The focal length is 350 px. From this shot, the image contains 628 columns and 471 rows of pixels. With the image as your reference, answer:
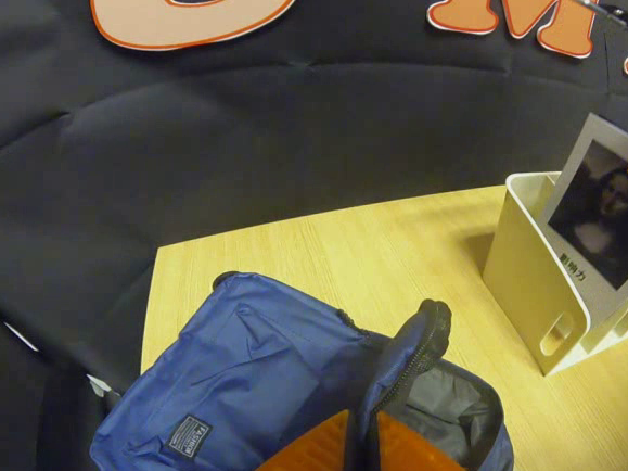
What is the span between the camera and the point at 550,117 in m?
0.550

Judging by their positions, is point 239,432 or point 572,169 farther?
point 572,169

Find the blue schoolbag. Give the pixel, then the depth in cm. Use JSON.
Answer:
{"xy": [236, 386], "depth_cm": 30.6}

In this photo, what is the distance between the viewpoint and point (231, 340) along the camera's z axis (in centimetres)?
34.2

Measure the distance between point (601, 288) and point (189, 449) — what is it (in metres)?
0.486

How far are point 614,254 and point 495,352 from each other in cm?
22.8

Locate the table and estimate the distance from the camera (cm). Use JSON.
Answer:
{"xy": [616, 419], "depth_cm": 27.4}

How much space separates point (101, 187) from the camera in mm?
492

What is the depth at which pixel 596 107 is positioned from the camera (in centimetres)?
53.6

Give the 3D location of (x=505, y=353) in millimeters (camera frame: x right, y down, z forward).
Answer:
(267, 183, 405)

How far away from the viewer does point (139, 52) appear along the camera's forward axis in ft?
1.207

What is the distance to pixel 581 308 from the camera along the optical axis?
0.957ft

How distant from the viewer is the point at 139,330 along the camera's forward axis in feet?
2.185

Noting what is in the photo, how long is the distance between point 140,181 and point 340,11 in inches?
16.31

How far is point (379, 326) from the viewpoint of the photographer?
0.471m

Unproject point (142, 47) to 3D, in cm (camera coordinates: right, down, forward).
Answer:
(-23.7, -29.3, 36.1)

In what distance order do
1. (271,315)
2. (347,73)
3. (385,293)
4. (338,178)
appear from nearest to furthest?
(271,315)
(347,73)
(385,293)
(338,178)

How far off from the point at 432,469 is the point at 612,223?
36.9 cm
